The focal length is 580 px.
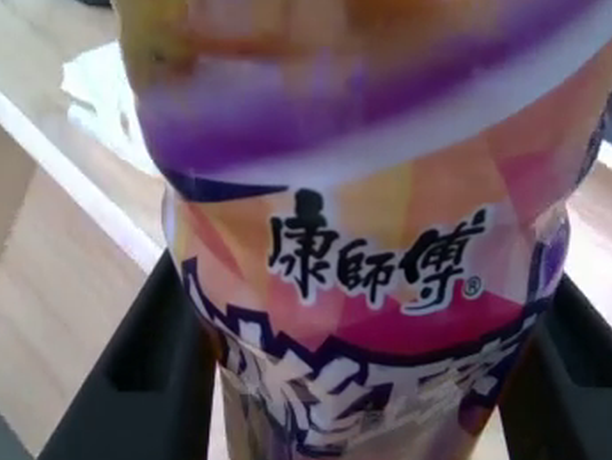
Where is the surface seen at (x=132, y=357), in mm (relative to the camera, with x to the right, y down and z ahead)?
(-26, 19, 88)

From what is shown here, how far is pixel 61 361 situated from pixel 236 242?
1196 mm

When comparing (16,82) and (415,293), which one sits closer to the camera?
(415,293)

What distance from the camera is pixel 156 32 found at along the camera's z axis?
0.062m

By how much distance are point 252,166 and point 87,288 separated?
43.52 inches

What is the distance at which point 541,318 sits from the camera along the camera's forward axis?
0.307 ft

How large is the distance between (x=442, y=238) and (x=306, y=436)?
0.039m

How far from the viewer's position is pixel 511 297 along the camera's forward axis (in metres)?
0.077

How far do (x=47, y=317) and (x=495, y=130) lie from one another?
4.040 feet

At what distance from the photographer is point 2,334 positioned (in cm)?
123.5

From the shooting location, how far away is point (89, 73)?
419mm

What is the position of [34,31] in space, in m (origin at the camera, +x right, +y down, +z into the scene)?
(-0.247, -0.180, 0.531)

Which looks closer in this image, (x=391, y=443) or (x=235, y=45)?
(x=235, y=45)

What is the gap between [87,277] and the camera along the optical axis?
3.563 ft

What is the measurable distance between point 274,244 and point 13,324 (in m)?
1.311

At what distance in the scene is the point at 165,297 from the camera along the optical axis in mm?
99

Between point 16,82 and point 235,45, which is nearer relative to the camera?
point 235,45

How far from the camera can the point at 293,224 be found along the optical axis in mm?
67

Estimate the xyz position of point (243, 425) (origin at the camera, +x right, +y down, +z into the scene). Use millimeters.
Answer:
(-11, 33, 98)

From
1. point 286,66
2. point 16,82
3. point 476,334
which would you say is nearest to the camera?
point 286,66

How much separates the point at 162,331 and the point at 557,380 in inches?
2.35

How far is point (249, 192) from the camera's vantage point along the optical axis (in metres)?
0.067

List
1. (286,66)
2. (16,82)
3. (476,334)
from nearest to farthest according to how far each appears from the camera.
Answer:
(286,66) → (476,334) → (16,82)
